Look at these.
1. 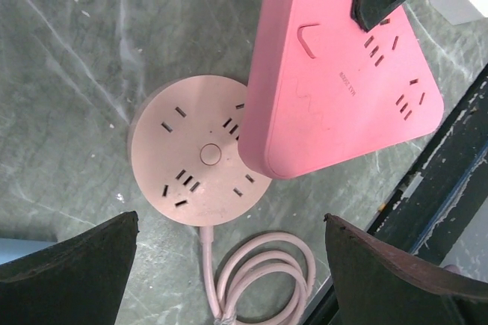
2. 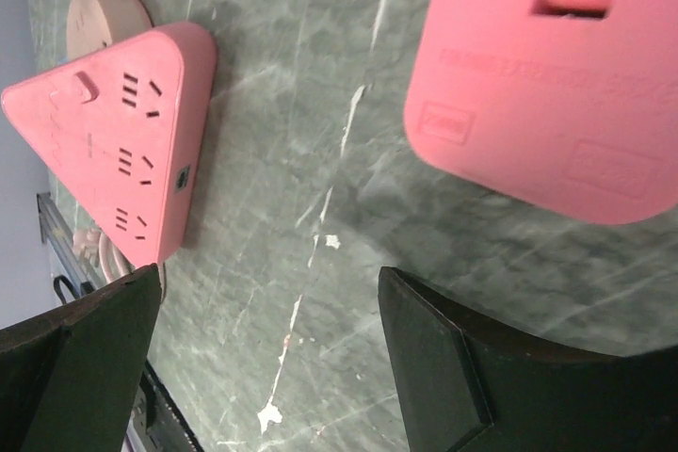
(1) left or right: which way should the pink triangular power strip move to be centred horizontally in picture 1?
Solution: Left
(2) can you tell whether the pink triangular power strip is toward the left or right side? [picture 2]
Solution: Left
